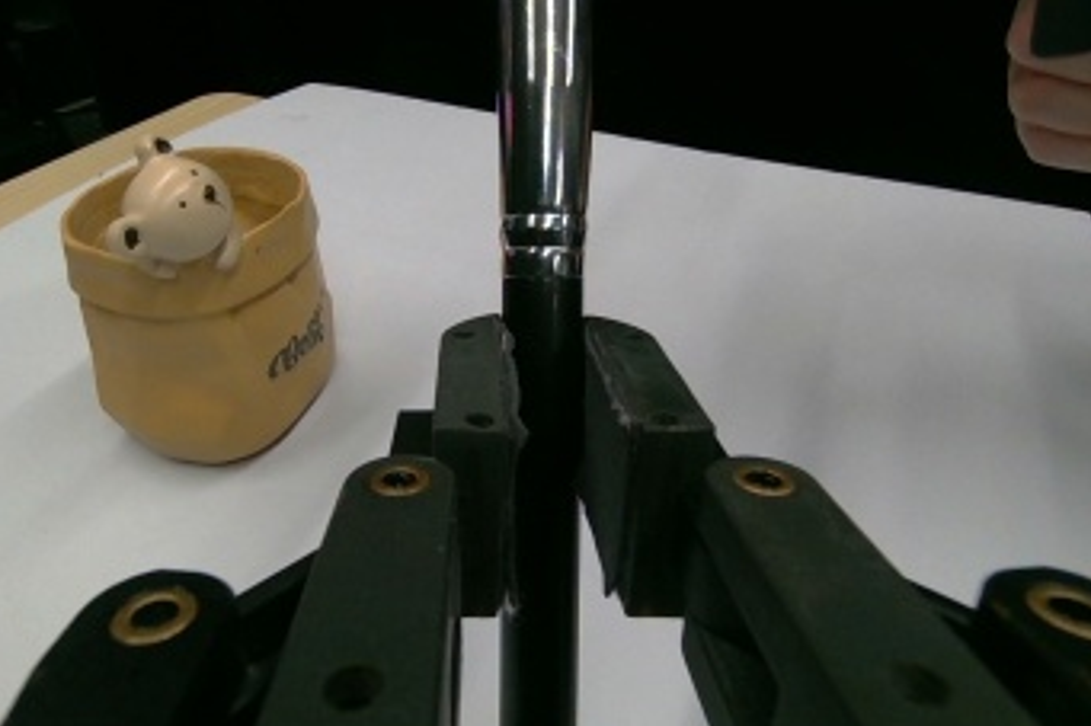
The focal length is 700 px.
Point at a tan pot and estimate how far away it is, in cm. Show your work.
Pixel: (209, 337)
Endpoints: (87, 336), (320, 278)
Size in the image = √((320 - 87)² + (336 - 278)²) = 240 px
Actual size ≈ 7.3 cm
Distance from the camera = focal length × actual size / size in the image = 700 × 7.3 / 240 = 21.3 cm
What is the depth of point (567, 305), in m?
0.090
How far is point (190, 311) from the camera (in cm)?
19.6
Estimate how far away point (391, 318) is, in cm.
30.0
